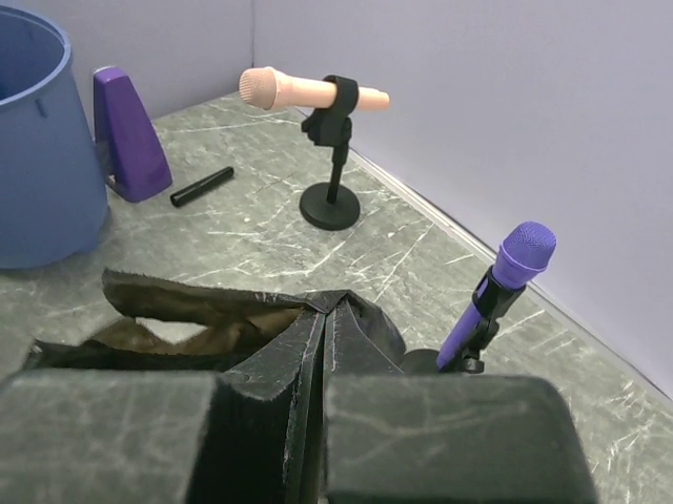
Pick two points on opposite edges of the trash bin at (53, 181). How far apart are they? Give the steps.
Real span: about 30.3 cm
Edges: (53, 24), (53, 261)
Span in pixels = 261 - 24 = 237 px
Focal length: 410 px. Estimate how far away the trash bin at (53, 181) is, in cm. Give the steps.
Distance from the camera = focal length * real span / span in pixels = 410 * 30.3 / 237 = 52.4 cm
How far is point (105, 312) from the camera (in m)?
0.57
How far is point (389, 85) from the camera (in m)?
0.75
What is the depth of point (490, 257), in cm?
75.4
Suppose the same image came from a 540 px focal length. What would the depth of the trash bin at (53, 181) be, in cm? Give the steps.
Distance from the camera = focal length * real span / span in pixels = 540 * 30.3 / 237 = 69.0 cm
